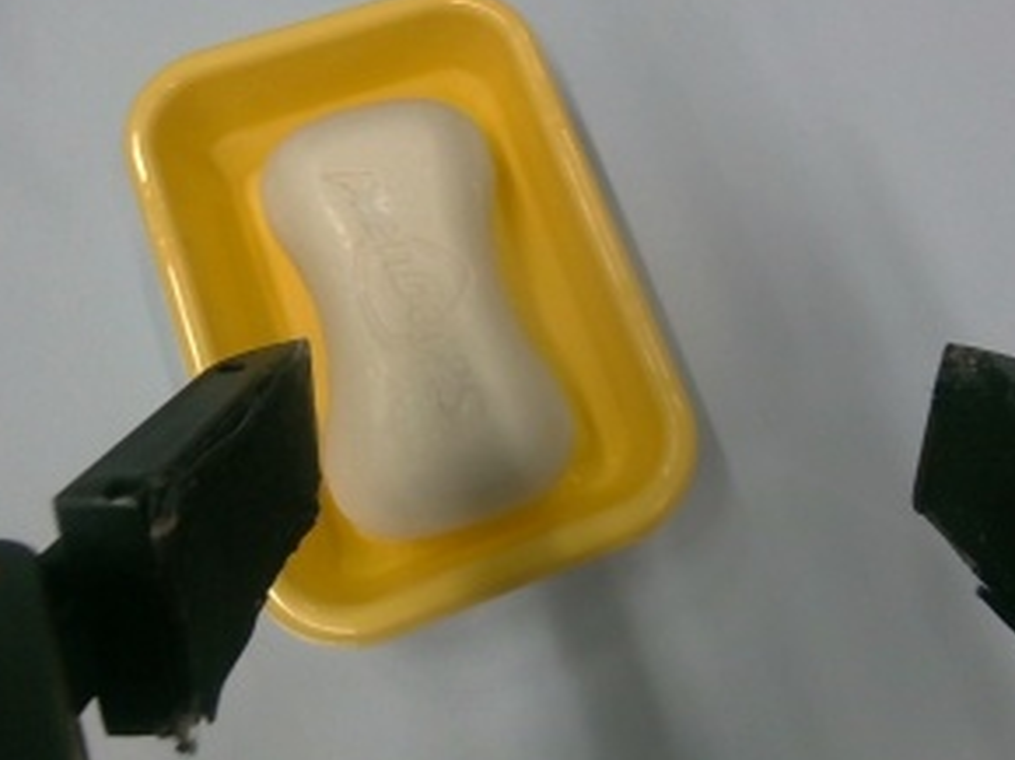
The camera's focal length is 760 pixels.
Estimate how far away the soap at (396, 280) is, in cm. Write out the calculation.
Actual size ≈ 8.6 cm
Edges: (344, 115), (472, 519)
Apparent size = √((472 − 344)² + (519 − 115)²) = 424 px
Distance from the camera = focal length × actual size / apparent size = 760 × 8.6 / 424 = 15.4 cm
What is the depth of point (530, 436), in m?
0.147
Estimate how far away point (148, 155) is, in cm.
16.0
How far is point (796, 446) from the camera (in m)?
0.191
